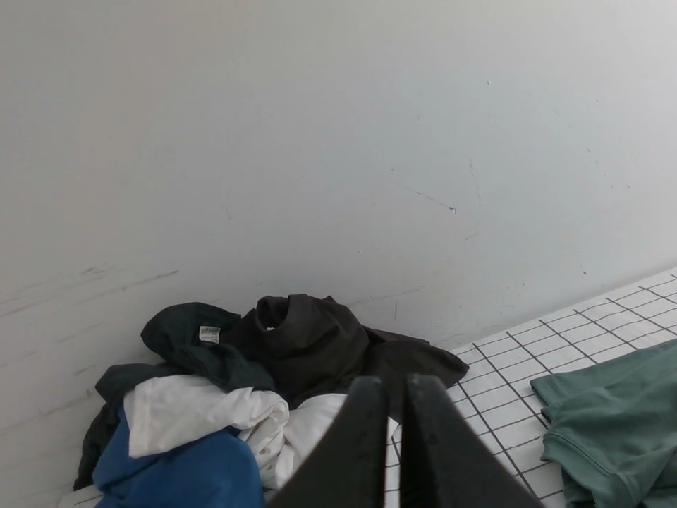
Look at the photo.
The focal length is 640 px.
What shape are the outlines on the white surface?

The dark lines form a grid of squares.

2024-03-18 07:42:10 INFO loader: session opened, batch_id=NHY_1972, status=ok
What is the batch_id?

NHY_1972

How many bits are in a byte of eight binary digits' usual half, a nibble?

Four bits

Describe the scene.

A pile of crumpled black, dark green, white and blue fabric sits on a white surface with dark grid lines, against a scuffed pale wall. A separate green cloth lies to the right. Dark, blurry gripper parts reach in from the bottom edge.

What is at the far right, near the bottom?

A crumpled green cloth or garment

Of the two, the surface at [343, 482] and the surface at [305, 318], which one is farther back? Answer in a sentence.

Comparing the surface at [343, 482] with the surface at [305, 318], the object at greater depth is the surface at [305, 318].

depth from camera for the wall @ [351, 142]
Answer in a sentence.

The picture puts the wall @ [351, 142] at a depth of 783 millimeters.

